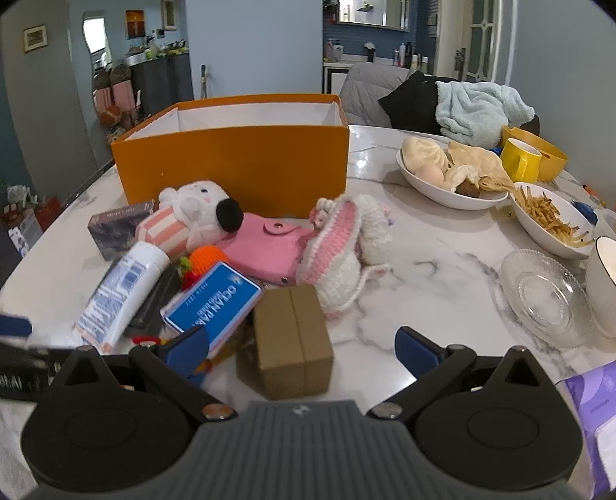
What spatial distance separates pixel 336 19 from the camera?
6.110ft

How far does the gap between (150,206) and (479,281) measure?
38.3cm

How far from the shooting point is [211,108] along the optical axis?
440 mm

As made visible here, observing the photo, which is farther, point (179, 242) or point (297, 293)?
point (179, 242)

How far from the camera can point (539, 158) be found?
0.400 meters

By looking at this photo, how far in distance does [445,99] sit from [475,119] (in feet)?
0.409

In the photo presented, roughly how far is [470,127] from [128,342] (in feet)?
2.711

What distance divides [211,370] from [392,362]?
144mm

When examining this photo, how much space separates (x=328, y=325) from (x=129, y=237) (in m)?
0.242

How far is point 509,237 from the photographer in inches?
13.87

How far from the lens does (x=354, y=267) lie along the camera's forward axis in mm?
235

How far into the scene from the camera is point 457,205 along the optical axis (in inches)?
14.27

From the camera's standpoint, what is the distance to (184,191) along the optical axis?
10.98 inches

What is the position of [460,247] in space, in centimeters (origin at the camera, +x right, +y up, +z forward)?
(19.4, 1.8, 33.4)

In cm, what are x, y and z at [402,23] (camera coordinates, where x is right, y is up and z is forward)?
(85.6, 221.4, 186.2)

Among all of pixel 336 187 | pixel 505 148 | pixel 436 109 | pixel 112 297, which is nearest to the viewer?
pixel 112 297

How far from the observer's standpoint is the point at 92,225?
262mm

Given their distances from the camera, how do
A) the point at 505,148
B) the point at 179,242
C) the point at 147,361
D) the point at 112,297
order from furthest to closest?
1. the point at 505,148
2. the point at 179,242
3. the point at 112,297
4. the point at 147,361

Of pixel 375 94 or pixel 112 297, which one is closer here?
pixel 112 297

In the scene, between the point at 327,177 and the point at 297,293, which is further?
the point at 327,177

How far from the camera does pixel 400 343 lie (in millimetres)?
117

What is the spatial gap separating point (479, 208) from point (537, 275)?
131 mm

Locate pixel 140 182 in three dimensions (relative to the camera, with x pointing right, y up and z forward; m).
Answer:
(-0.221, 0.103, 0.314)
